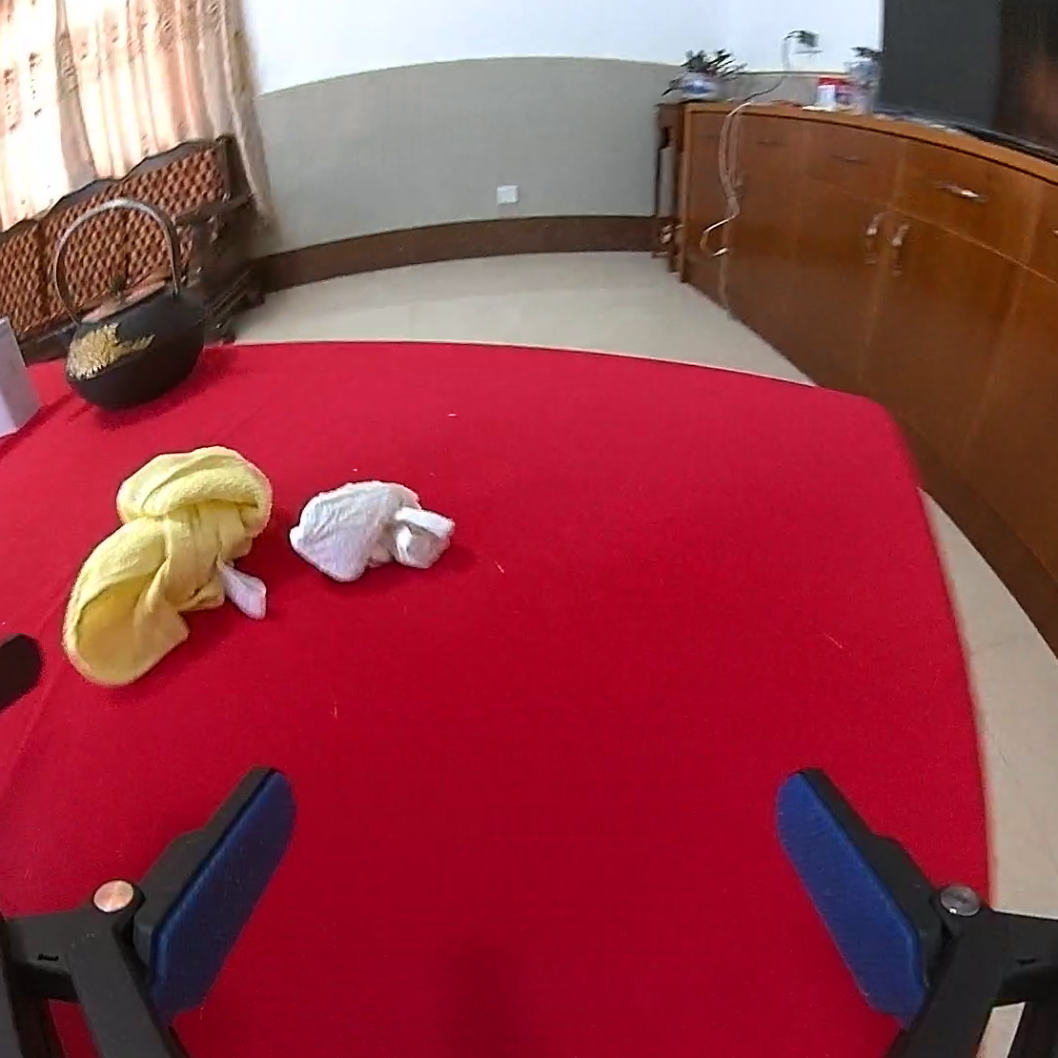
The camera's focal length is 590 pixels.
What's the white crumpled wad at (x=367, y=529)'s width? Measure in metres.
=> 0.036 metres
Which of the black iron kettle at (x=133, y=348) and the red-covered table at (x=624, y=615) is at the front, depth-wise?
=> the red-covered table
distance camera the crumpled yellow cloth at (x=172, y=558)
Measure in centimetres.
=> 20.6 centimetres
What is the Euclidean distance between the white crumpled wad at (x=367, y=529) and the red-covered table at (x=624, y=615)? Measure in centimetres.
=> 10.7 centimetres
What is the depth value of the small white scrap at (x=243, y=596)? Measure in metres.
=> 0.226 metres
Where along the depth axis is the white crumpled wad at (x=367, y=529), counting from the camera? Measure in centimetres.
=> 22.7 centimetres
